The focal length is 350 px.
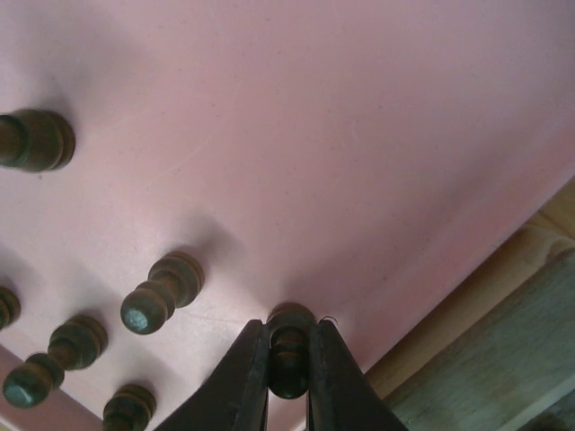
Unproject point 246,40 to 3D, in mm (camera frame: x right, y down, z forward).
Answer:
(-11, -46, 92)

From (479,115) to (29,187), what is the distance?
0.130m

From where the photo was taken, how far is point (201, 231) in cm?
10.4

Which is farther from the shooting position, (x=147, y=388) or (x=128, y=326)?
(x=147, y=388)

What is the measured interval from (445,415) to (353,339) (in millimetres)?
29

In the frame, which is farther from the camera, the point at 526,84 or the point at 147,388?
the point at 147,388

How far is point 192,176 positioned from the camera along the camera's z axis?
101mm

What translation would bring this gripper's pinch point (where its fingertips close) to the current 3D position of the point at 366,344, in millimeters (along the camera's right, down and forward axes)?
(21, 3, 4)

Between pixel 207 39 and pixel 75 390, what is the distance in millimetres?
123

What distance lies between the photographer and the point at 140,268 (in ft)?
0.355

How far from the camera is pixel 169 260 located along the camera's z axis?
0.102m

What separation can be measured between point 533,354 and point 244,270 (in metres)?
0.075

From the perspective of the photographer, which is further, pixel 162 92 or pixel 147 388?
pixel 147 388

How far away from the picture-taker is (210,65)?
0.308ft

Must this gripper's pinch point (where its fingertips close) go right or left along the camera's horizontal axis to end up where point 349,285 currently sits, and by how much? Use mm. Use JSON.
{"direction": "right", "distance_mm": 17}

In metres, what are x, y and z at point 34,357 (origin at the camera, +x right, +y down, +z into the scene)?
(-0.069, 0.039, 0.095)

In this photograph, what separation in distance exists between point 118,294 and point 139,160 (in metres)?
0.043

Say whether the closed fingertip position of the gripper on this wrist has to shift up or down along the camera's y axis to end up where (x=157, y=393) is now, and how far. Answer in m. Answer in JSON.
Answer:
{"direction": "down", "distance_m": 0.026}

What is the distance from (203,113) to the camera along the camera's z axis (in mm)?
97

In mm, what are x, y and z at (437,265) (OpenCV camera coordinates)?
(41, 14, 95)

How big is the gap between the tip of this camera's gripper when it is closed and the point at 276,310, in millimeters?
13

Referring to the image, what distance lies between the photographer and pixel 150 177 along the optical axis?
10.2 cm

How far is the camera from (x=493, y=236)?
86mm

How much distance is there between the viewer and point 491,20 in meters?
0.085
